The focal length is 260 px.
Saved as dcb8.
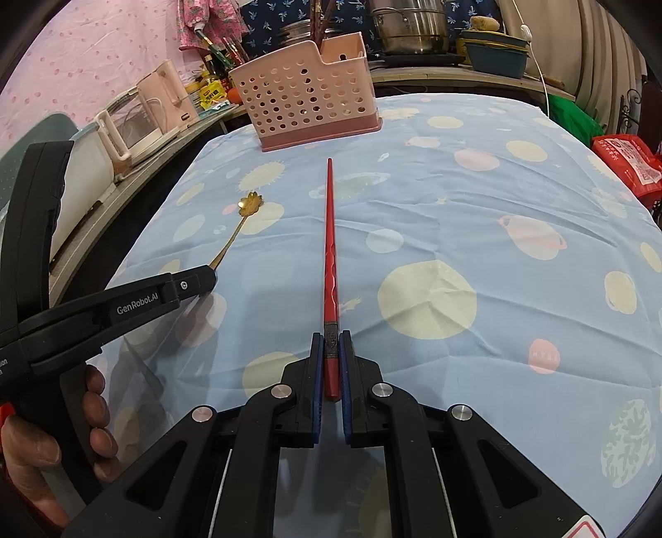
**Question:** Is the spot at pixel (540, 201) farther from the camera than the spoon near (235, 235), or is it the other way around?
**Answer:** the spoon near (235, 235)

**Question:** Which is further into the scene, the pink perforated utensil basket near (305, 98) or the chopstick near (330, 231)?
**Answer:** the pink perforated utensil basket

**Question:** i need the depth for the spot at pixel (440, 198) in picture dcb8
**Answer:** approximately 179mm

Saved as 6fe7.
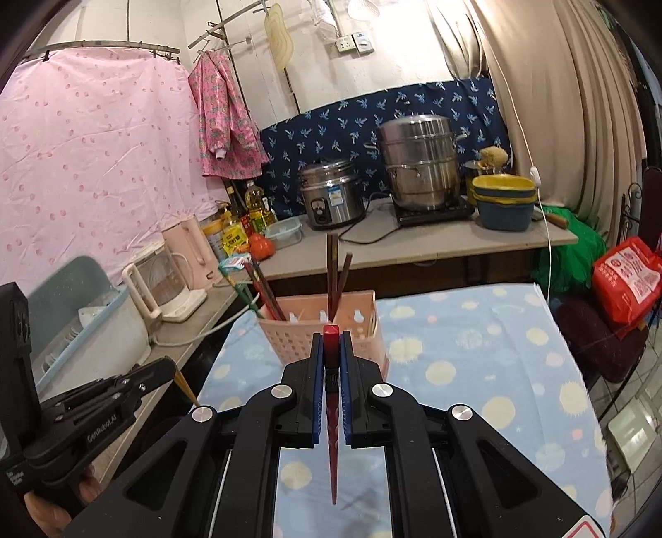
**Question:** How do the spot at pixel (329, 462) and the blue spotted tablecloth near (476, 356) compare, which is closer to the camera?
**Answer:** the spot at pixel (329, 462)

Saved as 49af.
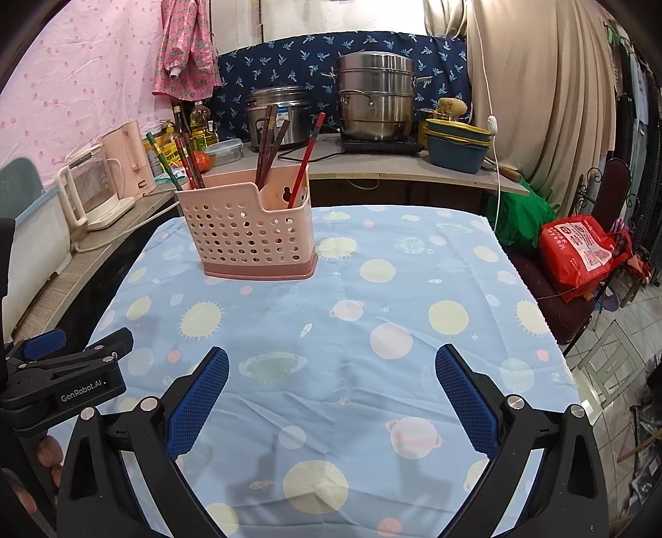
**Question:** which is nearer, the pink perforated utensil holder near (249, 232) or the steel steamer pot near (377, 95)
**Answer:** the pink perforated utensil holder

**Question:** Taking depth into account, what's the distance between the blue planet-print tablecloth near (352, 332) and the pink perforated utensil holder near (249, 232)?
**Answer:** approximately 185mm

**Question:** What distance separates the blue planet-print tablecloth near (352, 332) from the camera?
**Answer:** approximately 287mm

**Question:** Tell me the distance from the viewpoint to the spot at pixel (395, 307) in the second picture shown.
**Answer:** approximately 555mm

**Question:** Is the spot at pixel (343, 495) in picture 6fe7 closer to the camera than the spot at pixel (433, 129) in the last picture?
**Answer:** yes

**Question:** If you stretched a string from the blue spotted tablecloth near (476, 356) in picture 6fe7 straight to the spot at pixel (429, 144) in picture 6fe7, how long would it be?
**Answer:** approximately 646mm

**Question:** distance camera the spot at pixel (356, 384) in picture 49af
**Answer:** approximately 236mm

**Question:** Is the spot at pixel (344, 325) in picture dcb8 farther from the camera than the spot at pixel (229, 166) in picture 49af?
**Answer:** no

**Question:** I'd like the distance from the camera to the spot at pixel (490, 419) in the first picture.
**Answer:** approximately 84mm

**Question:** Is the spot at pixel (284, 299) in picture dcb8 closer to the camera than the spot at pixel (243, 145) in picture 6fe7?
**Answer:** yes

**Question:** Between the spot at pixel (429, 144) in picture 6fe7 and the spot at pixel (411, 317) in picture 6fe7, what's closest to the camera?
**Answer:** the spot at pixel (411, 317) in picture 6fe7

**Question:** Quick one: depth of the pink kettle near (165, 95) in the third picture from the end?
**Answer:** approximately 485mm

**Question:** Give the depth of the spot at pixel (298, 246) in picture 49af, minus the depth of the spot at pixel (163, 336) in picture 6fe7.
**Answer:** -251mm

